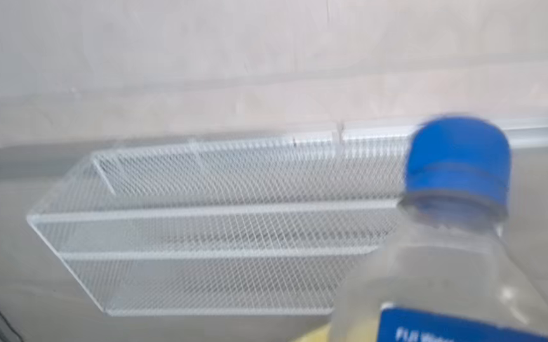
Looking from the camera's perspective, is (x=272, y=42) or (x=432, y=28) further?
(x=272, y=42)

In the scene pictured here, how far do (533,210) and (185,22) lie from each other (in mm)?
403

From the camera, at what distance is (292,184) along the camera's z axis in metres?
0.484

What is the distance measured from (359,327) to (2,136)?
610 millimetres

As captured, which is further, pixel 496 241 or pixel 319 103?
pixel 319 103

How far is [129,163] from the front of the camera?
528 millimetres

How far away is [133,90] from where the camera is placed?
51.6cm

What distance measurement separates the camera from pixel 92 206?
0.522m

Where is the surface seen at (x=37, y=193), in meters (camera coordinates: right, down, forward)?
(-0.288, 0.034, 0.636)

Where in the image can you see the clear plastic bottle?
(444, 272)

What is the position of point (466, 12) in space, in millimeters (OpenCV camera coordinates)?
(171, -133, 371)

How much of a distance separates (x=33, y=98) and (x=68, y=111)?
0.123 ft

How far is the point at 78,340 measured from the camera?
77.2cm

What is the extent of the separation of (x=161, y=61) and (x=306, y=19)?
6.21 inches

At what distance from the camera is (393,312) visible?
0.083 metres

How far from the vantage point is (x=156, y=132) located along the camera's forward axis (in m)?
0.532

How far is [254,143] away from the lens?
1.558 feet

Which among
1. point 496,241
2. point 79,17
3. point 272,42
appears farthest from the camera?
point 79,17
